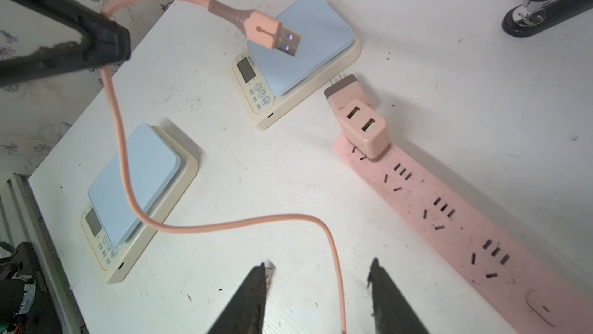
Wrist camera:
In this image, the pink power strip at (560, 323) sits on the gripper's right.
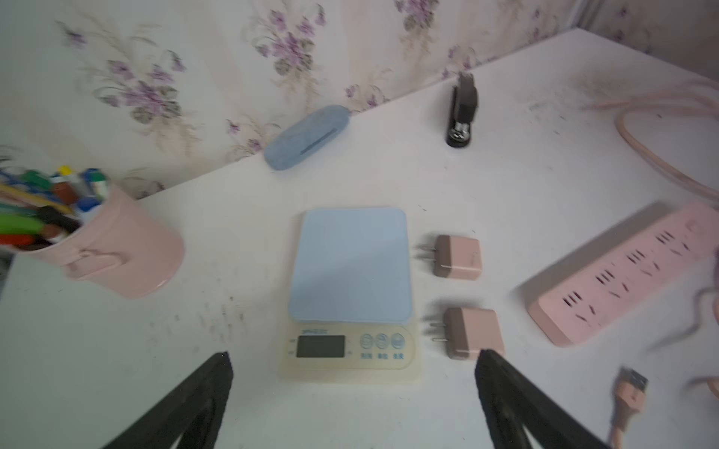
In this image, the pink power strip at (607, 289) sits on the gripper's right.
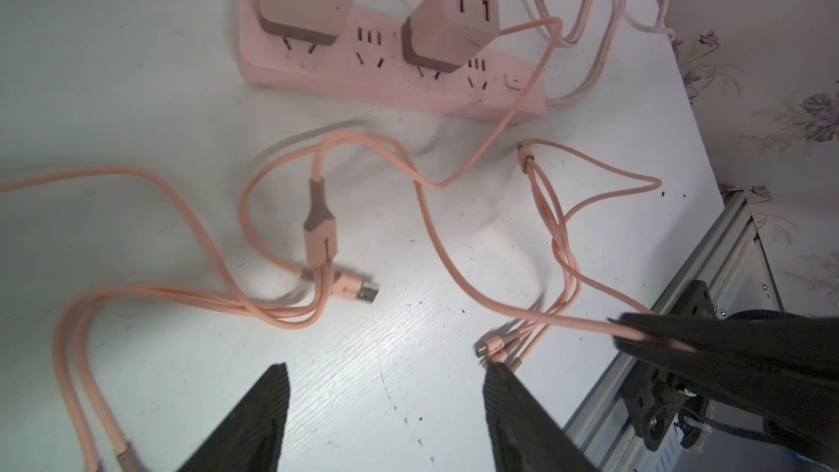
In this image, the pink power strip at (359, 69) sits on the gripper's left.
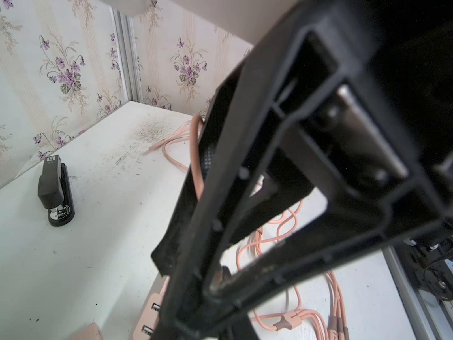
In this image, the black stapler sits on the gripper's left.
